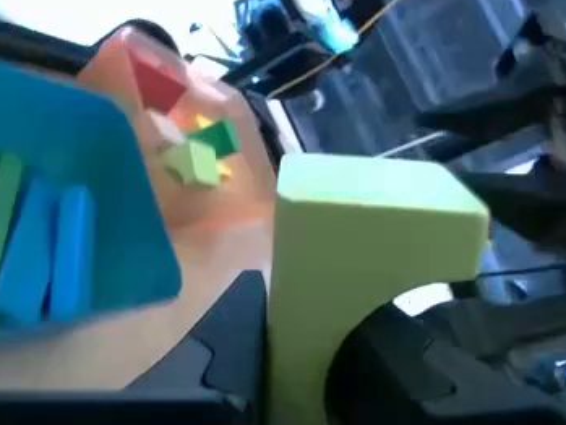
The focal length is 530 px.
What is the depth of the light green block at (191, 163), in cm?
36.7
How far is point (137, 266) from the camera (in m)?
0.306
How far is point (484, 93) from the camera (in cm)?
30.9
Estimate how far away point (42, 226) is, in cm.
29.2
